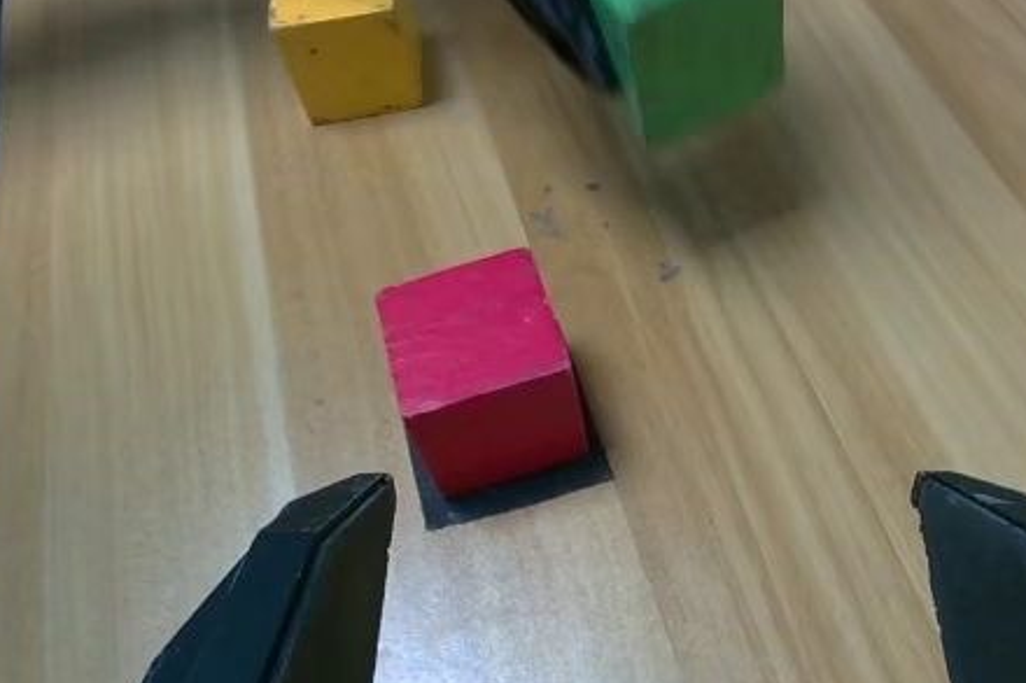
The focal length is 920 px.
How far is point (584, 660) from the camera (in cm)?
20.2
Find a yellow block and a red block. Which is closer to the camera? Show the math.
Yellow block: pixel (346, 29), depth ~ 28.5 cm
Red block: pixel (474, 343), depth ~ 21.0 cm
Comparison: 21.0 < 28.5
Closer to the camera: red block
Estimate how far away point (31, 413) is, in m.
0.255
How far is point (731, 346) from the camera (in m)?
0.245
